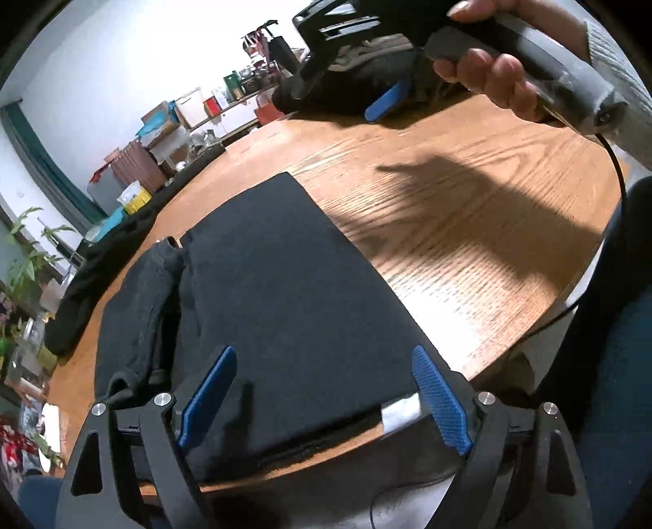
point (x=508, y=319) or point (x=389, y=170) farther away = point (x=389, y=170)
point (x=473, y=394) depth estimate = 2.7 inches
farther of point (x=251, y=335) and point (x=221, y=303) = point (x=221, y=303)
